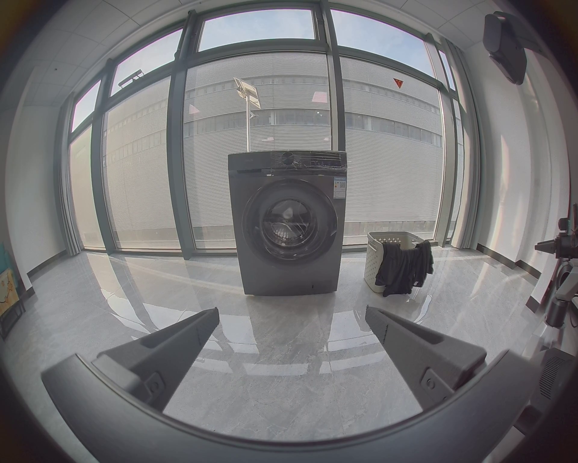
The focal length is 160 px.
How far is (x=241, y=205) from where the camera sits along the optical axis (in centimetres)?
75.8

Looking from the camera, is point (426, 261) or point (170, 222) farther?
point (170, 222)

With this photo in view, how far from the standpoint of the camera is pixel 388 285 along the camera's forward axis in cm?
82.7

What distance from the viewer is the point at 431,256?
76.8 centimetres

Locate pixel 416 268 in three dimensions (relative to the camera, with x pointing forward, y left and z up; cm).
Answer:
(79.2, -79.9, -23.1)

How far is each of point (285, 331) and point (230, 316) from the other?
1.074 ft

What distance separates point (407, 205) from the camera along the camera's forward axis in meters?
1.46

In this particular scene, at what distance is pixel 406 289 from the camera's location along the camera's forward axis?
0.81 meters

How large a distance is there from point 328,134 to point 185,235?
5.406 ft

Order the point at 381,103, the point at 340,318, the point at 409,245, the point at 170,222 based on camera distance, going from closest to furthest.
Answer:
the point at 340,318 → the point at 409,245 → the point at 381,103 → the point at 170,222

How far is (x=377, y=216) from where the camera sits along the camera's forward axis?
4.870 ft

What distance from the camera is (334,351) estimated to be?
57.4 centimetres

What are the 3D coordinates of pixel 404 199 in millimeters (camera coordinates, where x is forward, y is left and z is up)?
(1435, -1254, 344)

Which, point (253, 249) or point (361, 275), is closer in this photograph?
point (253, 249)

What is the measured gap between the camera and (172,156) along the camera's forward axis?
1.11 m

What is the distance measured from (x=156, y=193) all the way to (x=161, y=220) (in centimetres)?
30.1

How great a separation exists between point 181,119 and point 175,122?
91mm

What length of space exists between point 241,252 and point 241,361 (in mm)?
538

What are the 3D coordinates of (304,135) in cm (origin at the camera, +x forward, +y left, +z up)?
(123.7, -13.9, 83.8)

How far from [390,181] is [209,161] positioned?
1774 mm

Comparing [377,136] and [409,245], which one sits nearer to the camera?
[409,245]

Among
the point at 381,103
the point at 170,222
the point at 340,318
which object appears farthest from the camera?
the point at 170,222

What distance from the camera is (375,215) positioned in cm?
148.0
